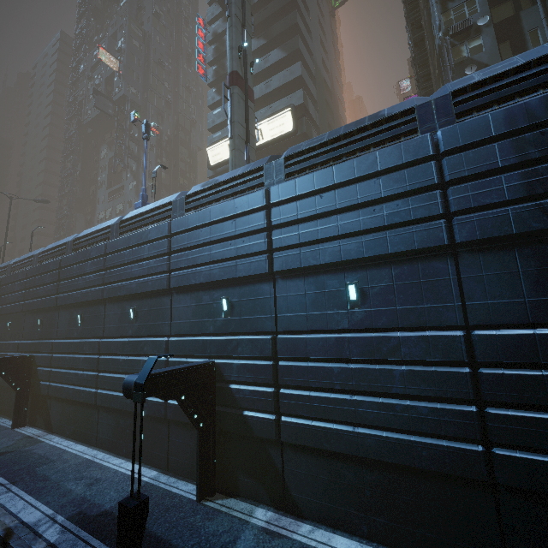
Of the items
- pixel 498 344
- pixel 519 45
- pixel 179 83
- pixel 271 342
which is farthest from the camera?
pixel 179 83

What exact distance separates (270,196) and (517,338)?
29.5 ft

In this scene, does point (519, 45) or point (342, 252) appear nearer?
point (342, 252)

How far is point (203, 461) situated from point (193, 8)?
270ft

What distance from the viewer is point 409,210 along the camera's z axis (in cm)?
838

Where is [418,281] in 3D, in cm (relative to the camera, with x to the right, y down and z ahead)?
(432, 22, 820)

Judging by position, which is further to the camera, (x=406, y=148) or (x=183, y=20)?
(x=183, y=20)

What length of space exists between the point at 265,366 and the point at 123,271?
10.6 meters

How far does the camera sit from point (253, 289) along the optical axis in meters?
11.2

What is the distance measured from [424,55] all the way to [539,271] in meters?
22.5

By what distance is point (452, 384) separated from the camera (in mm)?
7277

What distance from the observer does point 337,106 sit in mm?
37156

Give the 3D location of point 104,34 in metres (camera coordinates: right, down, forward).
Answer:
(-34.52, -48.61, 55.66)

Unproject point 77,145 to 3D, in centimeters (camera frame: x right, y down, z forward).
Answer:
(-3572, -2327, 4981)

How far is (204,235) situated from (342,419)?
937 cm

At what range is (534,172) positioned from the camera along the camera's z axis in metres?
6.99

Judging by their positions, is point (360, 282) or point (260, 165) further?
point (260, 165)

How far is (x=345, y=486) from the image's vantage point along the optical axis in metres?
8.48

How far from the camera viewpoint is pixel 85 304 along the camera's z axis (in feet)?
58.9

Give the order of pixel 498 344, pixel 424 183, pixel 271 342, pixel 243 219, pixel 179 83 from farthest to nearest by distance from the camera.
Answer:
1. pixel 179 83
2. pixel 243 219
3. pixel 271 342
4. pixel 424 183
5. pixel 498 344

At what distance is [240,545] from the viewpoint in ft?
26.4

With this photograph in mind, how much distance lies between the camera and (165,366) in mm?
13055

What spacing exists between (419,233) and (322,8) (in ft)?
148
